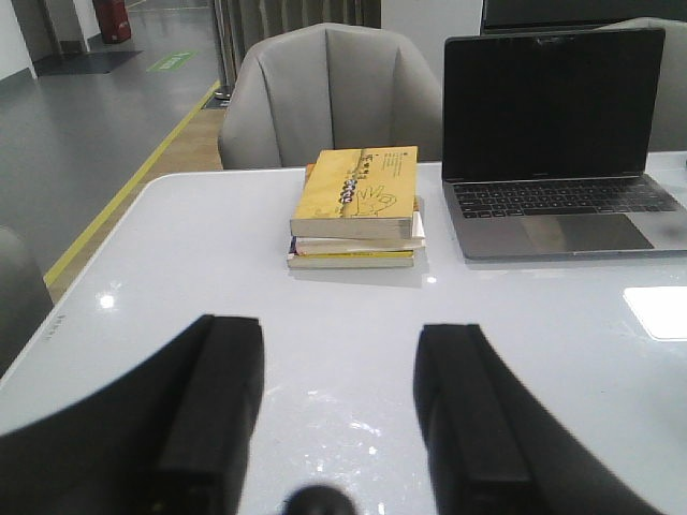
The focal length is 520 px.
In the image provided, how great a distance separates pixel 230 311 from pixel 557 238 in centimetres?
40.3

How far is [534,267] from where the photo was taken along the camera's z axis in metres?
0.62

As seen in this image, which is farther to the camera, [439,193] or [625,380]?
[439,193]

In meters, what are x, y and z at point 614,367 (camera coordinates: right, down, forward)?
(0.245, 0.122, 0.483)

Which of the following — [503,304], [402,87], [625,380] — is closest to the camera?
[625,380]

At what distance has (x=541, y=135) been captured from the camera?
30.62 inches

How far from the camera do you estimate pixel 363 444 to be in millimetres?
427

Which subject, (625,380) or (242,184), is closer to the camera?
(625,380)

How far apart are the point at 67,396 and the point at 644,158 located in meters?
0.81

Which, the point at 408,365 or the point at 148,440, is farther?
the point at 408,365

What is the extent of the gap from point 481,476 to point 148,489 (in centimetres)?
4.6

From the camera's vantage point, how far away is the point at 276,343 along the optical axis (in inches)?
20.94

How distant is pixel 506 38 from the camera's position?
73.0 centimetres

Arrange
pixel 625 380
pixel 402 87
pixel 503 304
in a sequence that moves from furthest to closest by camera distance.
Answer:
pixel 402 87 → pixel 503 304 → pixel 625 380

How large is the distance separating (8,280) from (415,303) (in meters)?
0.53

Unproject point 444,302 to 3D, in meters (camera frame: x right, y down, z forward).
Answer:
(0.109, 0.075, 0.574)

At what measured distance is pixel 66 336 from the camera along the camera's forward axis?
0.56 meters

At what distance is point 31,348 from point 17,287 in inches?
8.10

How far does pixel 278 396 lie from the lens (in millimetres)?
473

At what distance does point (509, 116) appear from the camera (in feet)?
2.52

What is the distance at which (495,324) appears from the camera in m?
0.54

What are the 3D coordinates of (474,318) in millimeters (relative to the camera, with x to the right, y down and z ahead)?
(136, 88, 549)

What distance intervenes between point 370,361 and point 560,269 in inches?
10.31
